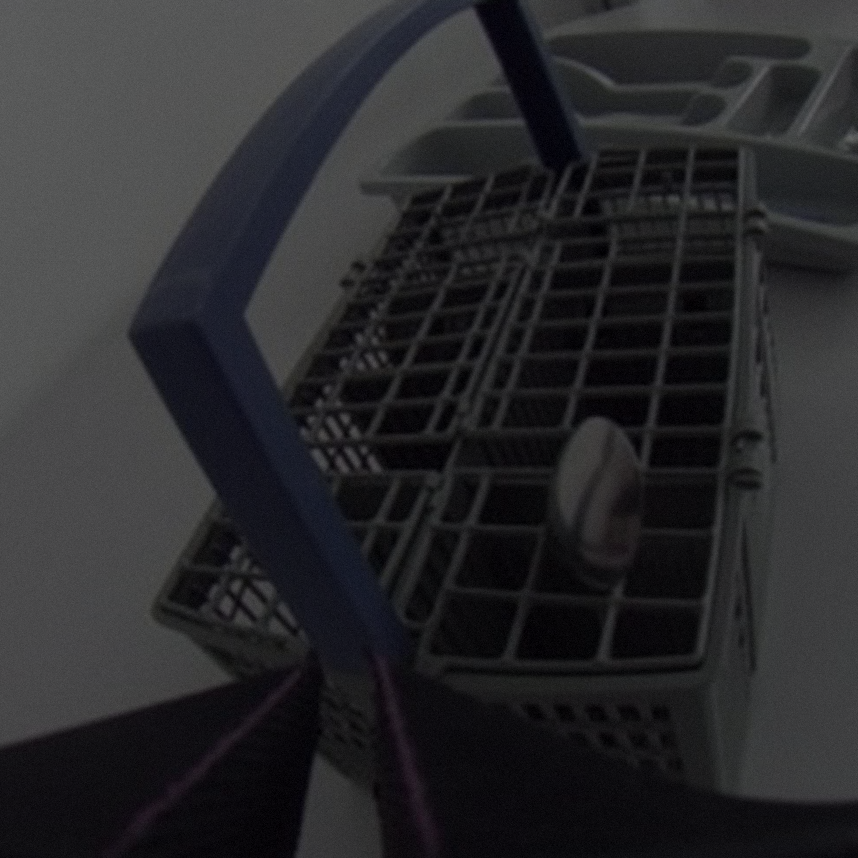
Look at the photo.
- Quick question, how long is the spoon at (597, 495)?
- 3.4 cm
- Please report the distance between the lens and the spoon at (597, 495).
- 15.4 cm
